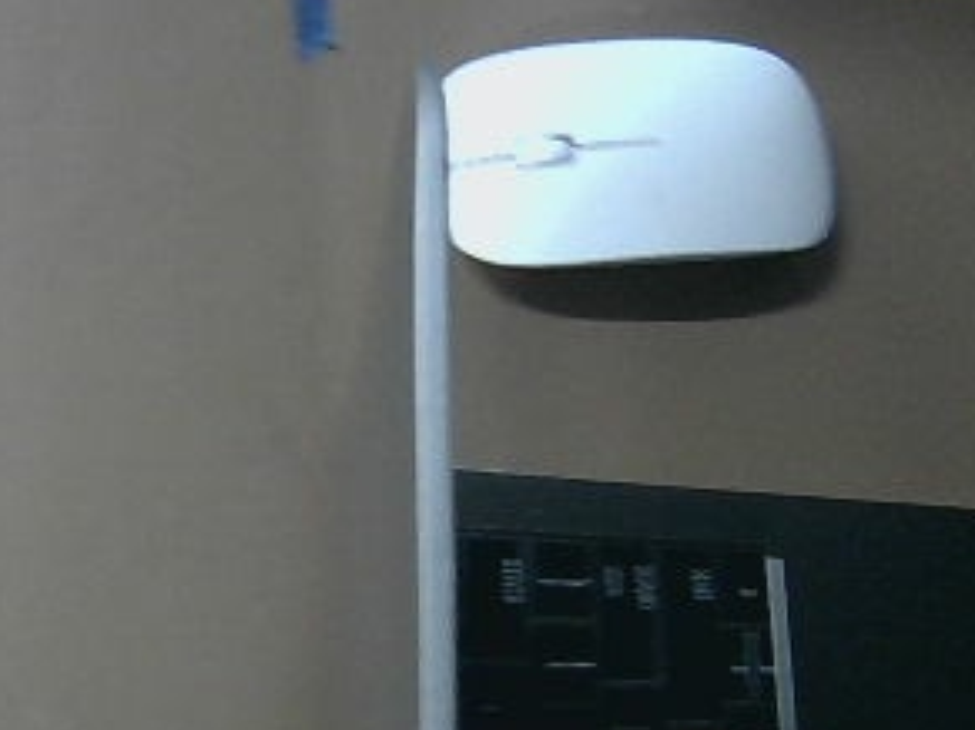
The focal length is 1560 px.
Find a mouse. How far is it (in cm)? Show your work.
Location: (594, 149)
Edges: (633, 41), (644, 259)
Size in pixels = sqrt((644 - 633)**2 + (259 - 41)**2) = 218 px
True size ~ 5.8 cm
Distance = focal length * true size / size in pixels = 1560 * 5.8 / 218 = 41.5 cm
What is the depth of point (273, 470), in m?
0.391
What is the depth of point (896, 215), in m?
0.434
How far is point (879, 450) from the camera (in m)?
0.423
